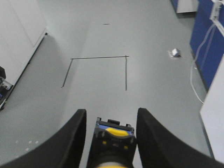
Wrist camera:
[request] distance camera pixel (20, 33)
[reply] 1.83 meters
[request] What's the z-distance of the yellow-capped switch at pixel (114, 140) from the camera?
[reply] 0.11 meters
[request] Pixel (40, 80) is how far from the camera?
[reply] 1.76 meters
[request] Between the yellow-capped switch at pixel (114, 140) and pixel (113, 16), what's the distance?
[reply] 2.67 meters
